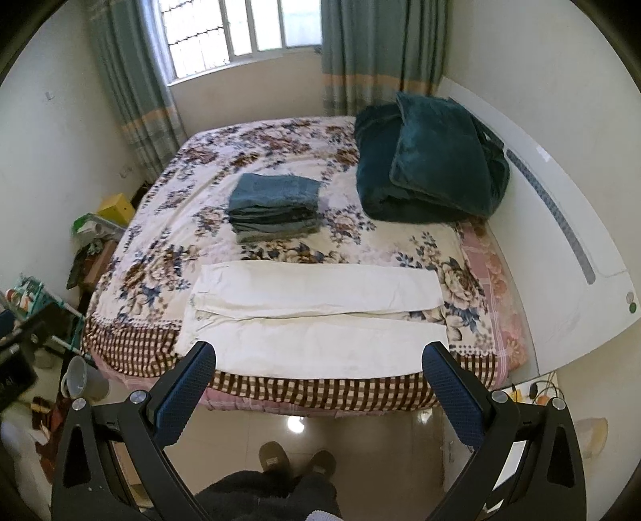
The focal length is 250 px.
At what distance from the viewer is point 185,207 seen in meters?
1.064

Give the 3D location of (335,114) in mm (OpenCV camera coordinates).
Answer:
(131, -1206, 1609)

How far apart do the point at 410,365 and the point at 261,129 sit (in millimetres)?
1628

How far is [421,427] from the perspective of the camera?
88.7cm

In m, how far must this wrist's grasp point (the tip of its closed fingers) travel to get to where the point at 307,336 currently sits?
0.594

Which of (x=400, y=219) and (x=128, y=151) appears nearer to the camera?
(x=400, y=219)

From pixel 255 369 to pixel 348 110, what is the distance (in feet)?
6.017

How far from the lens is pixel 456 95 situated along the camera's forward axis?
108.4 centimetres

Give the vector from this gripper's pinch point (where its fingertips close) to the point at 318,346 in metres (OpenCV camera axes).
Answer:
(0.000, 0.175, 0.553)

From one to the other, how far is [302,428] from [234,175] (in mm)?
1279

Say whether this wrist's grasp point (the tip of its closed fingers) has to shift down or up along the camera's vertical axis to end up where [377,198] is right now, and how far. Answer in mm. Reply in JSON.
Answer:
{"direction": "up", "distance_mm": 308}

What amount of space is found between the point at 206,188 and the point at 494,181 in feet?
4.475

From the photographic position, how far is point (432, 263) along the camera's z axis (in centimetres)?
83.7

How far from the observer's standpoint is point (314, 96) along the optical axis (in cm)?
157.0

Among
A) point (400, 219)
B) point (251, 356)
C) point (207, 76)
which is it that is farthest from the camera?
point (207, 76)

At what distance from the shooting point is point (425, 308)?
2.401 ft

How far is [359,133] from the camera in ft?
3.373

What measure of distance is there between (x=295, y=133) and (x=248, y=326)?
1236 mm

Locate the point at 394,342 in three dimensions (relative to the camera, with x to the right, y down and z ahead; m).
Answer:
(0.223, 0.207, 0.677)

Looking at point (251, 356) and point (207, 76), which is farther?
point (207, 76)

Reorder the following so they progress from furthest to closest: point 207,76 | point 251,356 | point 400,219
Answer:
point 207,76 > point 400,219 > point 251,356

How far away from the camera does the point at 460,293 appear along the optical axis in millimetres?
764

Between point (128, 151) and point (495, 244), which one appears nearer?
point (495, 244)

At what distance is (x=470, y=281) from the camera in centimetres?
78.8

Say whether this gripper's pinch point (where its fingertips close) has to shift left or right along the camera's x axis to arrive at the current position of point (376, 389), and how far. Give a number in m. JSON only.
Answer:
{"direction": "right", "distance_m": 0.159}

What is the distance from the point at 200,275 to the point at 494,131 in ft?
4.848

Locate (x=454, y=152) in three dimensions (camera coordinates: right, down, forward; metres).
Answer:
(0.502, -0.439, 0.731)
